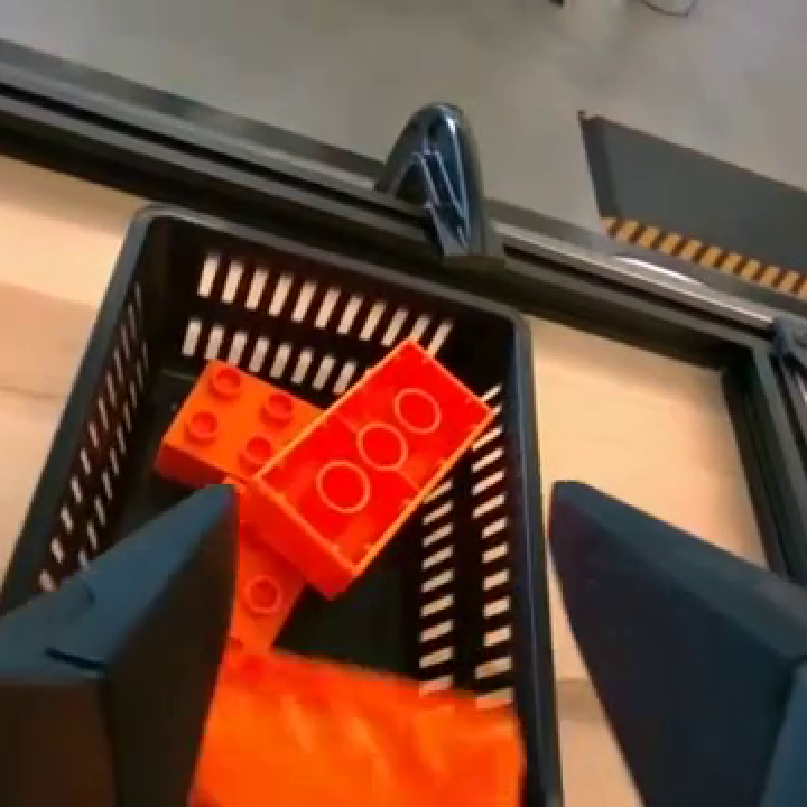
Once the photo is flipped left to right, which side of the frame holds the black basket at (135, 384), right or left?
A: right
B: left
A
Which way should the camera pan to push the black basket at (135, 384) out of the frame as quickly as possible: left or right?
A: right
B: left
A
